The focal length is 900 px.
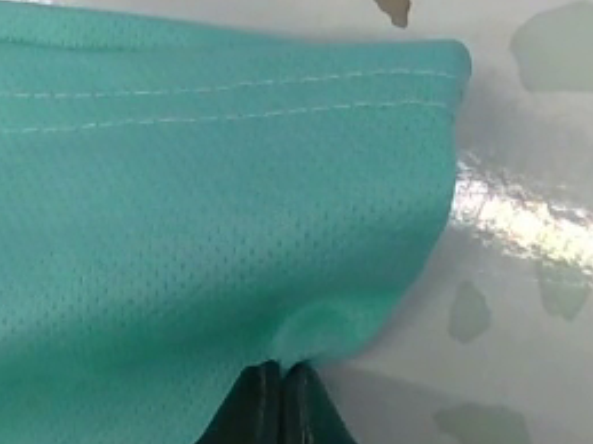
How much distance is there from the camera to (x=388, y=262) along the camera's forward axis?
5.45 inches

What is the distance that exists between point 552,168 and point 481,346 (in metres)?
0.03

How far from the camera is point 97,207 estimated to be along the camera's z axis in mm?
137

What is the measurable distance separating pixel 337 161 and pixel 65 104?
0.145 ft

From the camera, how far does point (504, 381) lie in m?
0.15

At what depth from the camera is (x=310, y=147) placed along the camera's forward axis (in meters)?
0.14

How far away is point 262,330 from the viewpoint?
14.4 centimetres

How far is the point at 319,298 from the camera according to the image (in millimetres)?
142

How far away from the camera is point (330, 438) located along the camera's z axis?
0.11 m

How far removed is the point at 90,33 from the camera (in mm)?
145

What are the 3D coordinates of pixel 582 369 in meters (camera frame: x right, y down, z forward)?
(0.048, 0.025, 0.149)

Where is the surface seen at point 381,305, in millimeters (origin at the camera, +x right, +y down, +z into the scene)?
(14, 14, 147)

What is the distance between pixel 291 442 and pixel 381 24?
0.230ft

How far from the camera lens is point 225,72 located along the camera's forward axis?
14.3 cm

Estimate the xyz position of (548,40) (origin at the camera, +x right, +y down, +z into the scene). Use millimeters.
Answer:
(40, -28, 144)

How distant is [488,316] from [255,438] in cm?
5.6
